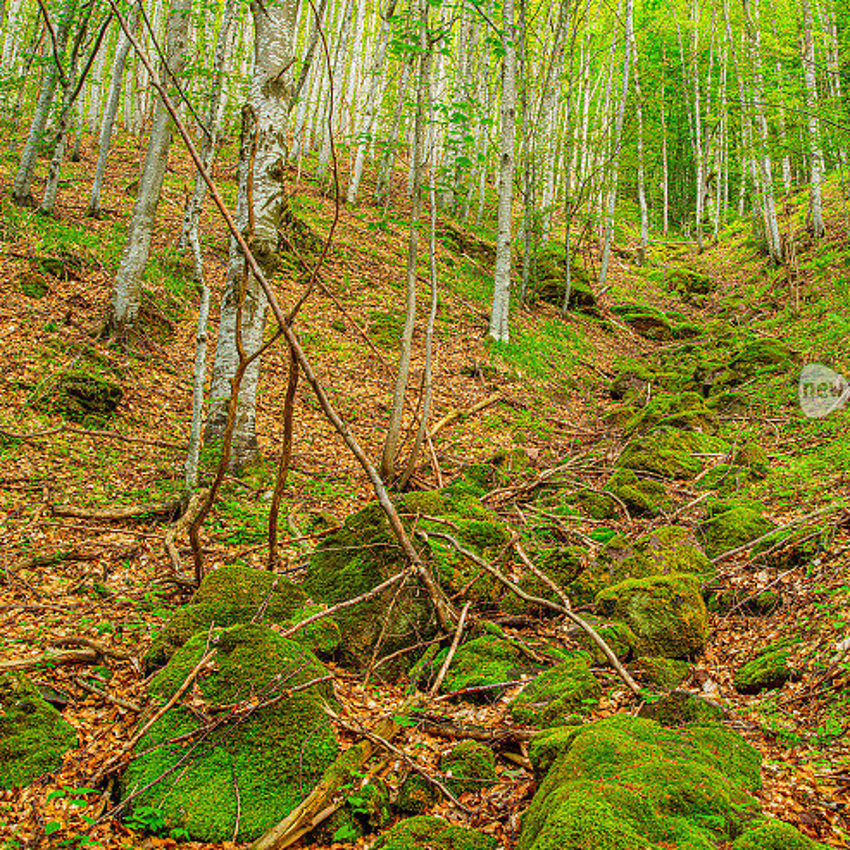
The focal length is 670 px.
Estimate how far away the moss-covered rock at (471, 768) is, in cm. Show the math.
Opposite edges: (439, 767), (495, 767)
Physical span ≈ 24.7 cm
Apparent span = 495 - 439 = 56 px
Depth = focal length · physical span / apparent span = 670 · 24.7 / 56 = 295.5 cm
